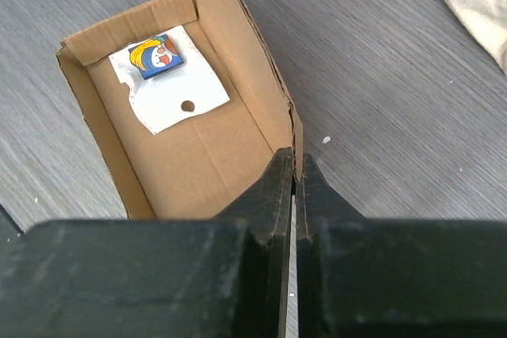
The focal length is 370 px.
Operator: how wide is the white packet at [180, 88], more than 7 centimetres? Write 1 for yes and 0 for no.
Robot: 0
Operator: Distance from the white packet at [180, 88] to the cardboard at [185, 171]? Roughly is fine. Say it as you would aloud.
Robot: five centimetres
